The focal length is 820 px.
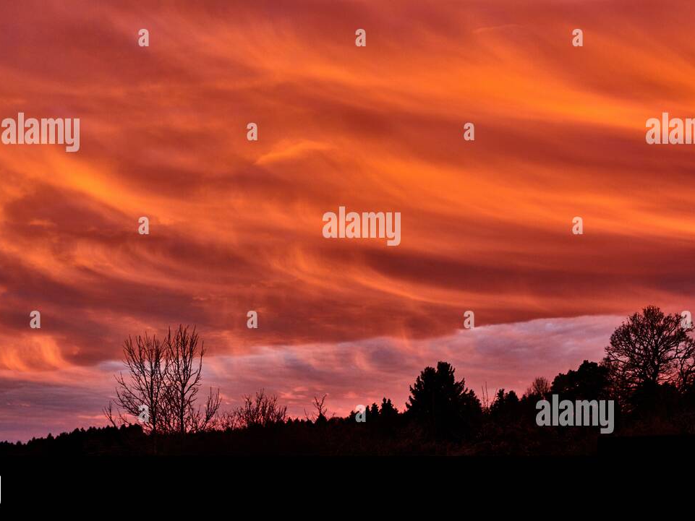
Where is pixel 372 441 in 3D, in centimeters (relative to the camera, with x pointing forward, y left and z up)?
(3333, -103, -737)

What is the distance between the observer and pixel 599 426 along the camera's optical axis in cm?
4095

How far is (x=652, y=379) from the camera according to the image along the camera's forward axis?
57.2 m

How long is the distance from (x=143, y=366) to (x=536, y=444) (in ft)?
70.7

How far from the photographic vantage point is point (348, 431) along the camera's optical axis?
111ft

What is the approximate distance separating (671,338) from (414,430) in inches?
1151

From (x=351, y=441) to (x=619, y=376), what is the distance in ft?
105

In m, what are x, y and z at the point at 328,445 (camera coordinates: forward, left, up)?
(31.94, 0.73, -7.23)

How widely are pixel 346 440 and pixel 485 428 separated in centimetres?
1020

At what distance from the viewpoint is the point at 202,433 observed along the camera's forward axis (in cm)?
3838

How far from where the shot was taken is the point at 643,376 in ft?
189

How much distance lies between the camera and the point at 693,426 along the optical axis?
1531 inches

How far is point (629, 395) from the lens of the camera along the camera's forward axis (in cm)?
5720

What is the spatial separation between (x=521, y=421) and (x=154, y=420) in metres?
19.2

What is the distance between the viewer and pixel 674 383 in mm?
56958

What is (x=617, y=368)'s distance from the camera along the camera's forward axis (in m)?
58.6

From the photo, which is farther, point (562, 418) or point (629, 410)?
point (629, 410)

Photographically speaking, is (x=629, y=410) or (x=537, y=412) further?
(x=629, y=410)

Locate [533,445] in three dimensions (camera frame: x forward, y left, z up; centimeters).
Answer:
(3833, -876, -871)
